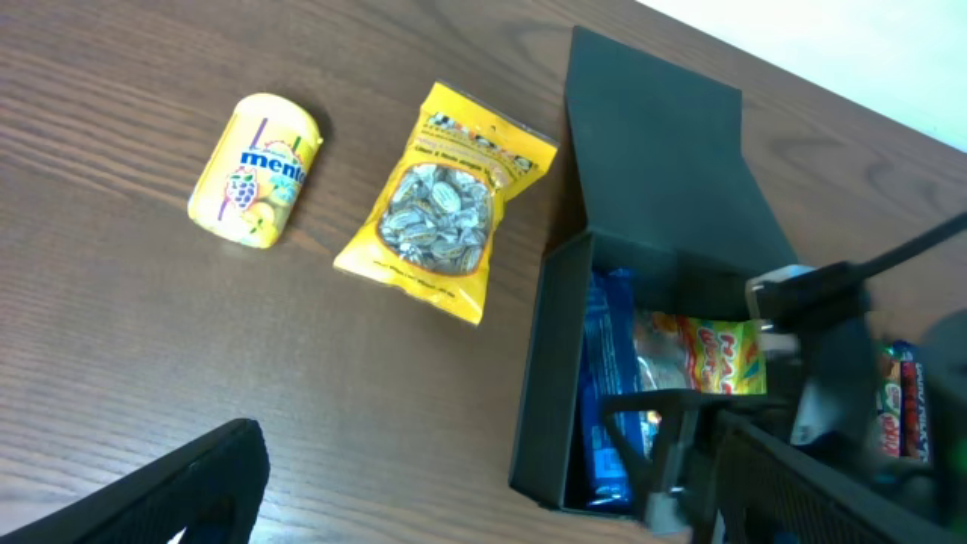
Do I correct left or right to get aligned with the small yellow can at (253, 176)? left
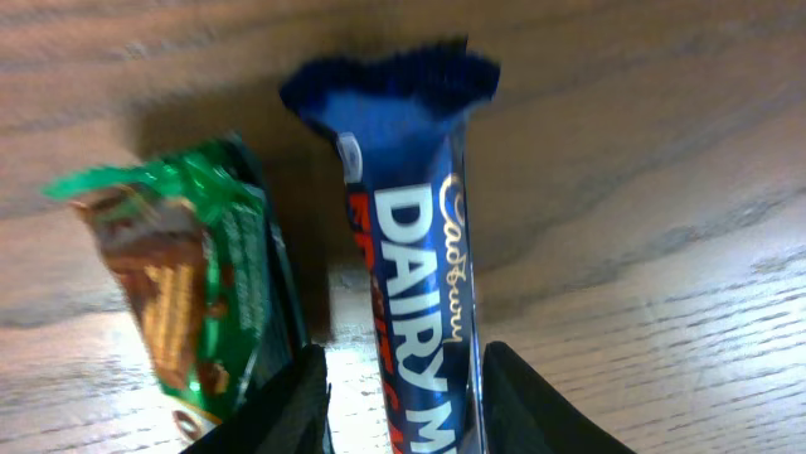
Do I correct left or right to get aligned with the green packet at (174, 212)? left
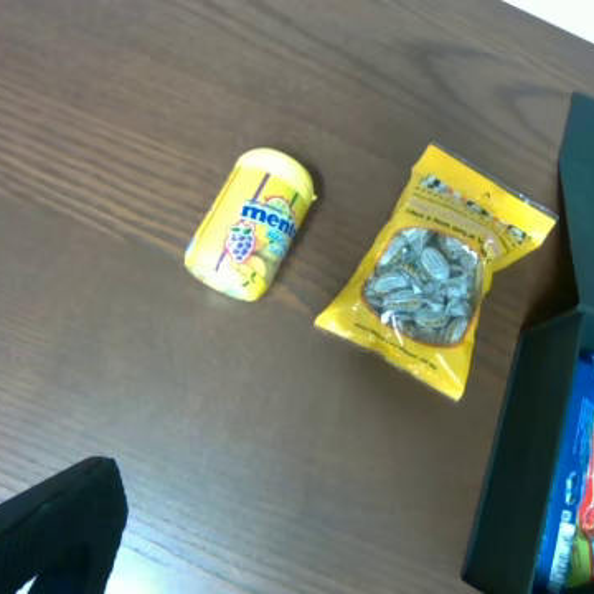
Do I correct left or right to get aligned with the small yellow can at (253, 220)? left
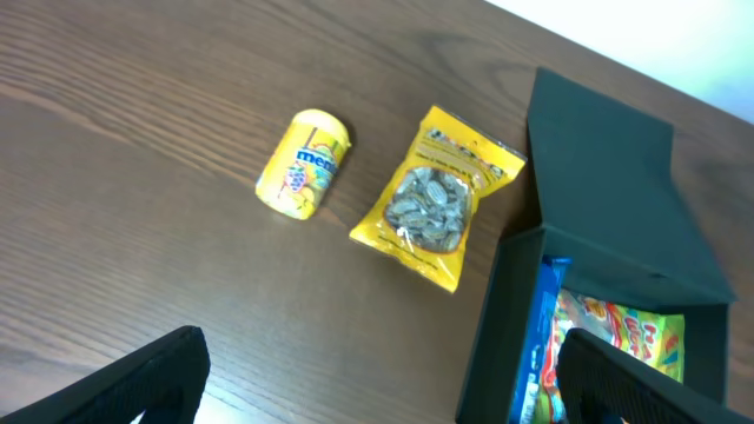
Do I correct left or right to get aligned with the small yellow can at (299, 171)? left
